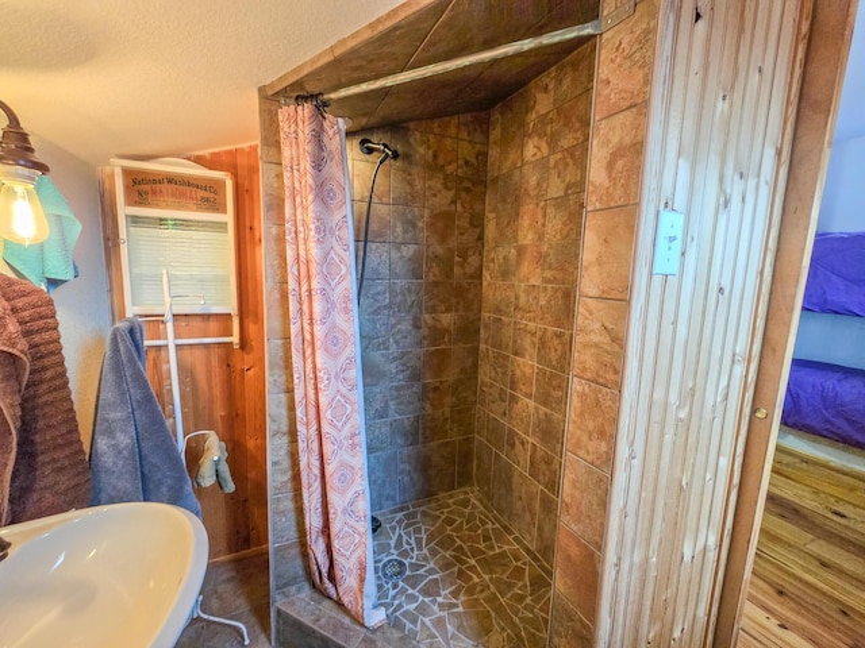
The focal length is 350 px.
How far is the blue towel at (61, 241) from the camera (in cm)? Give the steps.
Edges: (47, 175), (48, 292)
True size ≈ 34.3 cm
Size in the image = sqrt((48 - 47)^2 + (292 - 175)^2) = 117 px
Distance from the camera = focal length * true size / size in the image = 350 * 34.3 / 117 = 102.6 cm
